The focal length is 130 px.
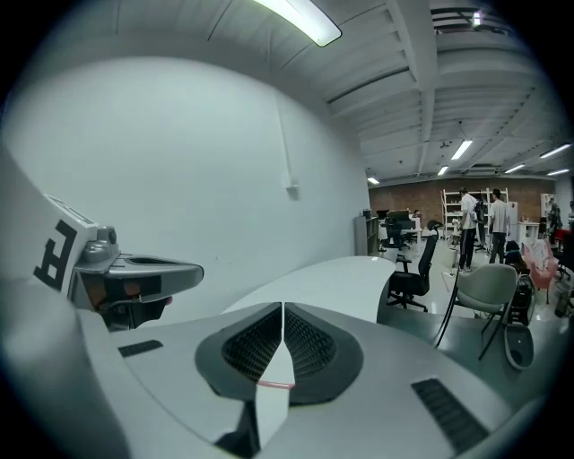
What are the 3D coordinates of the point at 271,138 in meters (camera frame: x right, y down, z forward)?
(-0.076, -0.609, 0.749)

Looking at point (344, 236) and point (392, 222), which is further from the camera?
point (392, 222)

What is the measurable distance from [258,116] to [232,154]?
0.364 meters

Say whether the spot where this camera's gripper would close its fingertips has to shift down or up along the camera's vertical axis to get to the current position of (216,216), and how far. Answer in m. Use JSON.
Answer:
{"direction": "up", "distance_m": 0.137}

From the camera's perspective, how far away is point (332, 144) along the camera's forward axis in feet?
4.104

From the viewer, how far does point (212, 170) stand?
544 mm

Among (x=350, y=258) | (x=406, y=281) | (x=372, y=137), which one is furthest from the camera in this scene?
(x=372, y=137)

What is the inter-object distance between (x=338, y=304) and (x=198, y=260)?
595mm

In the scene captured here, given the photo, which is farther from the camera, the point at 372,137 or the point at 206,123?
the point at 372,137

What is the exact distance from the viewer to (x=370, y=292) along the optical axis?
0.504 metres

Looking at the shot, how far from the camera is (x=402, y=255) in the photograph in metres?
2.986

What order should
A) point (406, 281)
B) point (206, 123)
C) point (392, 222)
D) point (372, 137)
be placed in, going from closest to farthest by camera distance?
1. point (206, 123)
2. point (406, 281)
3. point (372, 137)
4. point (392, 222)

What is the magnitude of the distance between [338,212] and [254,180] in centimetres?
91.8

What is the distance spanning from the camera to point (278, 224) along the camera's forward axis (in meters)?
0.794

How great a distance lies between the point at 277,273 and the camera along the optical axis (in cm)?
78.9

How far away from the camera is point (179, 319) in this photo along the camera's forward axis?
1.444 ft

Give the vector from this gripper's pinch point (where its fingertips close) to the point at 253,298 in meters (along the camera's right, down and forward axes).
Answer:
(-0.132, 0.243, 0.486)

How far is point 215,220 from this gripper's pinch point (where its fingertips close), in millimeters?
556

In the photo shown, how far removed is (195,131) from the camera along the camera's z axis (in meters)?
0.474

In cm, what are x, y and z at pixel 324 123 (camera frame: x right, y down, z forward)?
(43.3, -119.1, 117.5)

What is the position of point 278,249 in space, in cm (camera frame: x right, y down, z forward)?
(-2.9, 8.5, 79.5)

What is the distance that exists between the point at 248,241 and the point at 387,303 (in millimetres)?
2059

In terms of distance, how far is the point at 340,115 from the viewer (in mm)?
1298

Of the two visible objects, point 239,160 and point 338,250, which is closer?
point 239,160

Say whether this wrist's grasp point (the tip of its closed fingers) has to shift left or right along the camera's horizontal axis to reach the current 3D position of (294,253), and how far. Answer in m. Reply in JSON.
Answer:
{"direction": "right", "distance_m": 0.080}

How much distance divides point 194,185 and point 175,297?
0.473 meters

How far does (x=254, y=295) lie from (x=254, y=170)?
2.112 feet
